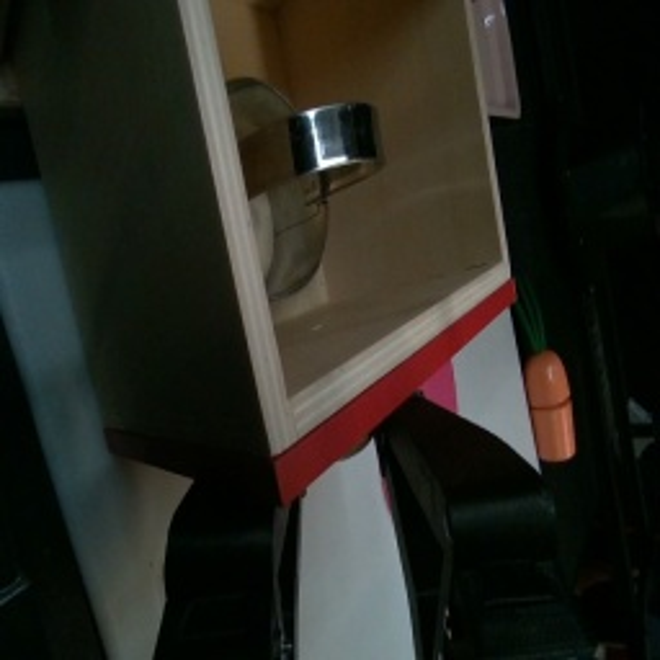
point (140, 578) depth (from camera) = 13cm
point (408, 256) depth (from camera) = 16cm
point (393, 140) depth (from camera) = 16cm
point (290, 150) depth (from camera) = 12cm
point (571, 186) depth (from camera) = 46cm
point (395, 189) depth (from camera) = 16cm
